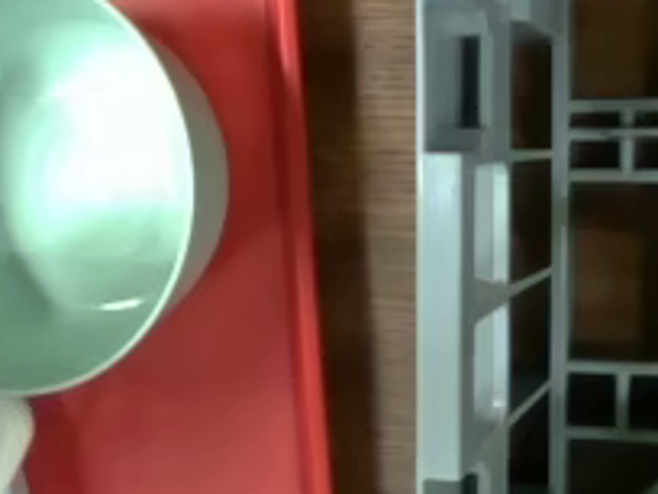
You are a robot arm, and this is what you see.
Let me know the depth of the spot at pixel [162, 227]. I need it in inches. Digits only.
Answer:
13.4
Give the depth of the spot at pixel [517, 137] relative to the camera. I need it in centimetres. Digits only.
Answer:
27.8
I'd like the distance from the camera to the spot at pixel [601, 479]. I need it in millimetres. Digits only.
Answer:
288
